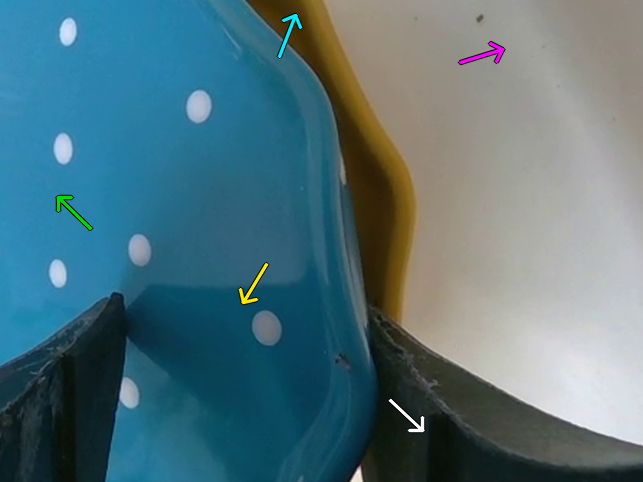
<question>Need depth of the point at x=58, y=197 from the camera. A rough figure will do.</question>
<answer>~15 cm</answer>
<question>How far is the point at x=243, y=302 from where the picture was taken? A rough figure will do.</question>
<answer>~12 cm</answer>
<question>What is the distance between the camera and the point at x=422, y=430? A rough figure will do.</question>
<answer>~9 cm</answer>
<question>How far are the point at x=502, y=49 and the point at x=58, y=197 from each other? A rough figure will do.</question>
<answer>~11 cm</answer>
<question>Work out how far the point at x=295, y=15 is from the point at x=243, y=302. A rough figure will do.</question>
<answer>~8 cm</answer>
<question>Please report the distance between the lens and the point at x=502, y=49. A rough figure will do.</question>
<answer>~14 cm</answer>
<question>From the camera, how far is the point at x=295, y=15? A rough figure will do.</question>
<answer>~15 cm</answer>
